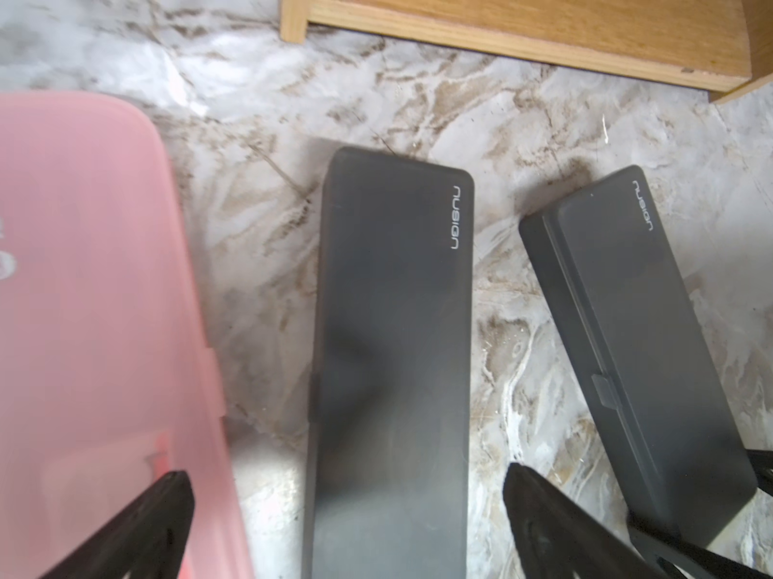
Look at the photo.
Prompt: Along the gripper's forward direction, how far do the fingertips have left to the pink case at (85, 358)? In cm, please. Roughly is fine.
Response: 3 cm

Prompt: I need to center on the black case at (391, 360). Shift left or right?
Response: right

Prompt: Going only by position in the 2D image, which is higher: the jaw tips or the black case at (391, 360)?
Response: the black case at (391, 360)

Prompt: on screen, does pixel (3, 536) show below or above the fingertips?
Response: below

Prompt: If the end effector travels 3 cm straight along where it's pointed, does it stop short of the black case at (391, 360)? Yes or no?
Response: yes

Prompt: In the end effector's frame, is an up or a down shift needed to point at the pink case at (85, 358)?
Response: up

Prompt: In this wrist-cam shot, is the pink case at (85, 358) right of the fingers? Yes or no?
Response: no

